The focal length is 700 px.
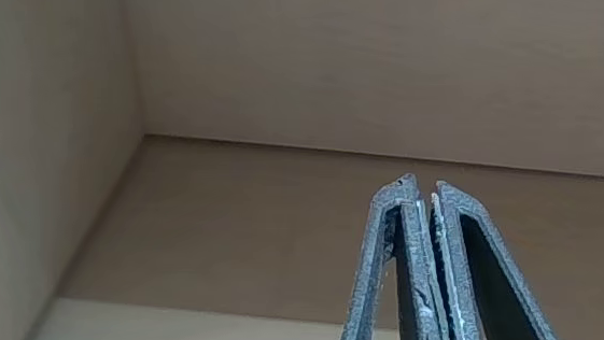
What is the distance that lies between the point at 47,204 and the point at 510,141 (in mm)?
724

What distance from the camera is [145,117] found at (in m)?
1.26

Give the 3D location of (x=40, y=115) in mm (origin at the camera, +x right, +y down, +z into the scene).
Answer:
(-322, -66, 909)

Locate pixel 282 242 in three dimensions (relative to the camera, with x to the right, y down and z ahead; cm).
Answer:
(-2.6, 11.1, 105.7)

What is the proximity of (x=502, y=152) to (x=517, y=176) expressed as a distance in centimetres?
5.0

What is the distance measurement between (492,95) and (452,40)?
116 mm

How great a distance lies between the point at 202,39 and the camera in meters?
1.16

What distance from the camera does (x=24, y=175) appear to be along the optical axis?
877mm

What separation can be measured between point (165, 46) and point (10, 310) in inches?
19.72

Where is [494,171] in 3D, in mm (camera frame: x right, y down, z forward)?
(336, 2, 1180)

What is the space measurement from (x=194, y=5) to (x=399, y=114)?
14.53 inches

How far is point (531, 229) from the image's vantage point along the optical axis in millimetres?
1065

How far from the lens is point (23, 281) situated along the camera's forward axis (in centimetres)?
89.4

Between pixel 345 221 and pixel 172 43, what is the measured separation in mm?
402

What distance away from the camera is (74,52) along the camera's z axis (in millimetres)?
990

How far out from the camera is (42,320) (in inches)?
37.47

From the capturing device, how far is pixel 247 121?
1.23m

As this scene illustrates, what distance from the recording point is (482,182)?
1.14 meters
